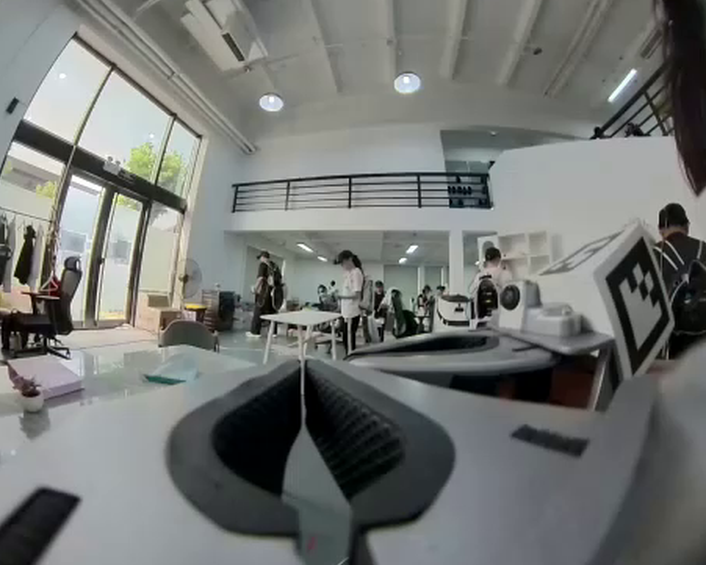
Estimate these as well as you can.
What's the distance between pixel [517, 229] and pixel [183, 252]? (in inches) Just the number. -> 250.4
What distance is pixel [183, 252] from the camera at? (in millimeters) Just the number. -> 3884
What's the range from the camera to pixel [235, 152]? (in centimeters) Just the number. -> 495.2
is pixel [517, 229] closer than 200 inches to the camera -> Yes.
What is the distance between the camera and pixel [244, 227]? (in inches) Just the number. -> 197.6
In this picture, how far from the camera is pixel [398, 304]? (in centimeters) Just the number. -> 390.5
